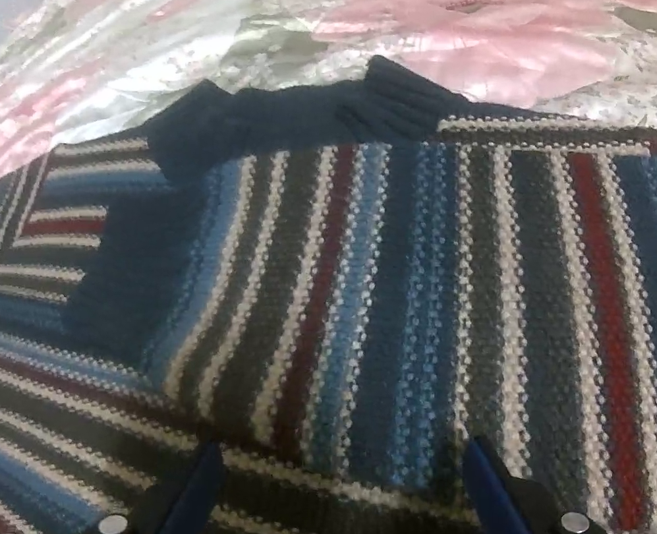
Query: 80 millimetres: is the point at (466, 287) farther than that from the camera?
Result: Yes
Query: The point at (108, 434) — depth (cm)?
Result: 15.9 centimetres
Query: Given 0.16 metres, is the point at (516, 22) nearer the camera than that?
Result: No
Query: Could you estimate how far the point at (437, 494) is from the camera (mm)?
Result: 115 millimetres
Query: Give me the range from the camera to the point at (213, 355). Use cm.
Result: 16.2 centimetres
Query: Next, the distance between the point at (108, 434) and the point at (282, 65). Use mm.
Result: 246 millimetres
